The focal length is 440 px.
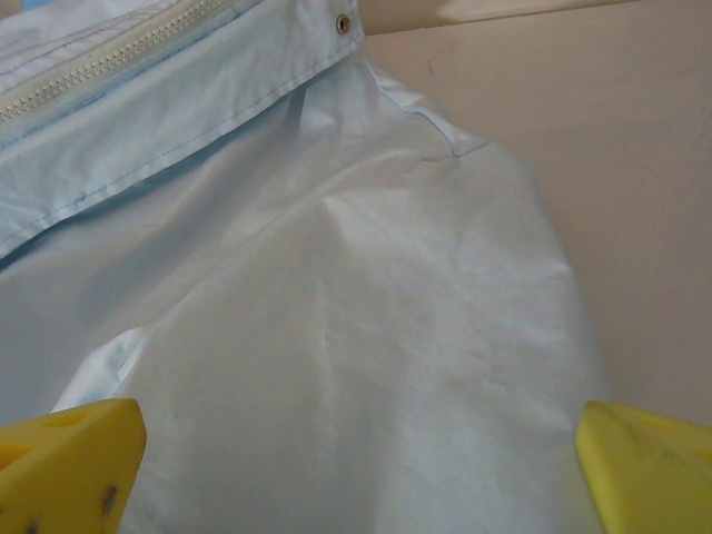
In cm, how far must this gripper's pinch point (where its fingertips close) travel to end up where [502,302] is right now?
6.7

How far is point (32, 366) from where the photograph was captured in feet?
0.615

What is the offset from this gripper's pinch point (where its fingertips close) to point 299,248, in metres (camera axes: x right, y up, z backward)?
(-0.022, 0.041, -0.075)

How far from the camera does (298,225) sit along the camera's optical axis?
175 millimetres

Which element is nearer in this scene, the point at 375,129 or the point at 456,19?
the point at 375,129

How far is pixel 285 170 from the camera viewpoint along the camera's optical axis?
25.1 centimetres

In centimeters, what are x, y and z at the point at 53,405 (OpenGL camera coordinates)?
(-12.2, -5.6, -17.6)

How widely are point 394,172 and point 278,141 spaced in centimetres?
11.3

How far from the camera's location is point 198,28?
213 millimetres

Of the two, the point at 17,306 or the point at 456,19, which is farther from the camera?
the point at 456,19

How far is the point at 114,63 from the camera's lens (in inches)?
7.92

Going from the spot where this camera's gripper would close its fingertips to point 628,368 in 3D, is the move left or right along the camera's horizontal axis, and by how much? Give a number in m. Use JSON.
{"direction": "right", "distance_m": 0.103}

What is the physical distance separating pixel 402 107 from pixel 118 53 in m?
0.154

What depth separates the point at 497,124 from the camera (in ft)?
0.908

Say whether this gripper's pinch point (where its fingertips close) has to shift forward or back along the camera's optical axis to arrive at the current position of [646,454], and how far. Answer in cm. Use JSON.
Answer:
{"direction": "back", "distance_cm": 2.1}

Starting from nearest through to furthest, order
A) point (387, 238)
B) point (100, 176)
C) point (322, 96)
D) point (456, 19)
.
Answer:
point (387, 238), point (100, 176), point (322, 96), point (456, 19)

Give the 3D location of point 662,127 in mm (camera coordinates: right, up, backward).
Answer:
(179, 81, -252)

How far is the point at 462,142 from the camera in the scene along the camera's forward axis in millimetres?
194

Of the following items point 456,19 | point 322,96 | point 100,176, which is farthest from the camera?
point 456,19

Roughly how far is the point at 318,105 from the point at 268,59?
1.93 inches

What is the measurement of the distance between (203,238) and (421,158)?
11.3 cm

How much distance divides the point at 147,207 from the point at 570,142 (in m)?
0.240

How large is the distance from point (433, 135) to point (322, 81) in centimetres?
11.7

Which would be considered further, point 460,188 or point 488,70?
point 488,70

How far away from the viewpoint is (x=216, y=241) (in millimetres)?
214

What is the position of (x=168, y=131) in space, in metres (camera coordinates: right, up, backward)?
(-0.098, 0.072, -0.231)

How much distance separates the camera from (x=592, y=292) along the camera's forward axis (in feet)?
0.619
